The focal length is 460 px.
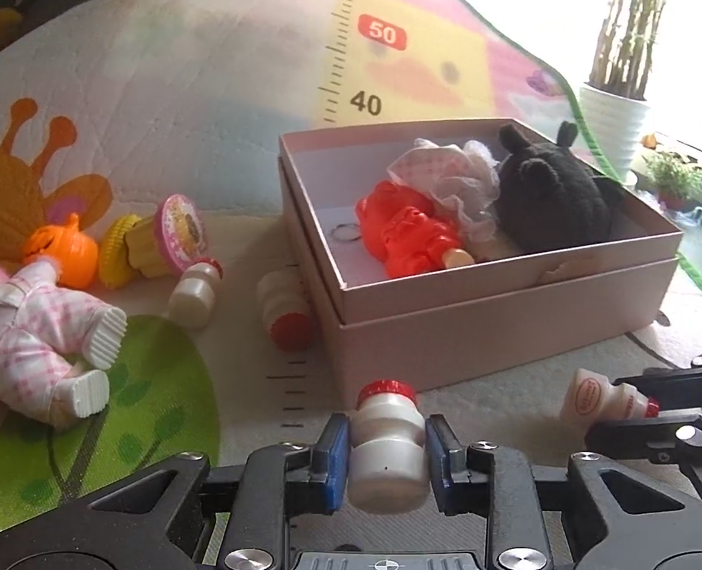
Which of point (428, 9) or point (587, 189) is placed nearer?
point (587, 189)

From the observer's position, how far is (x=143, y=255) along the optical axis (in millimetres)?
283

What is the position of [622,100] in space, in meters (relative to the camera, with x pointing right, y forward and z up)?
(0.960, 1.374, 0.688)

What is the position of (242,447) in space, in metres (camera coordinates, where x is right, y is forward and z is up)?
(-0.049, 0.195, -0.072)

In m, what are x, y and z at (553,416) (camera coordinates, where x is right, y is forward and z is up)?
(0.096, 0.199, -0.062)

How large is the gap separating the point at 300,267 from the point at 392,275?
54 mm

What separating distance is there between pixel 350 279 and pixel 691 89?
207.5 cm

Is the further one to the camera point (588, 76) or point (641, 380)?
point (588, 76)

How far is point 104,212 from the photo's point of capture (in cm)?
32.7

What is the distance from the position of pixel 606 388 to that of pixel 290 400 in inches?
5.68

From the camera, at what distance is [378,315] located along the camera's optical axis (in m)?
0.177

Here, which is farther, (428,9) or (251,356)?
(428,9)

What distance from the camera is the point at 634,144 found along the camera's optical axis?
1505 mm

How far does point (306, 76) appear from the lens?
390mm

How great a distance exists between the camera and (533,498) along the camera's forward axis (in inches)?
2.83

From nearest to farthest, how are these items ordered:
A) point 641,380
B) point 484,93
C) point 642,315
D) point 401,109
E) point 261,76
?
point 641,380 < point 642,315 < point 261,76 < point 401,109 < point 484,93

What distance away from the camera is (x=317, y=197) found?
34.7cm

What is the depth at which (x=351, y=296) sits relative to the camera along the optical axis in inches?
6.75

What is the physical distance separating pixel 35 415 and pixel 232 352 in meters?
0.114

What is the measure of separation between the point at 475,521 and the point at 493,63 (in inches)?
19.72

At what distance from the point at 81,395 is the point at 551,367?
23.8cm

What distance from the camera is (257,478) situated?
8.3cm

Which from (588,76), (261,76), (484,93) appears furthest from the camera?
(588,76)
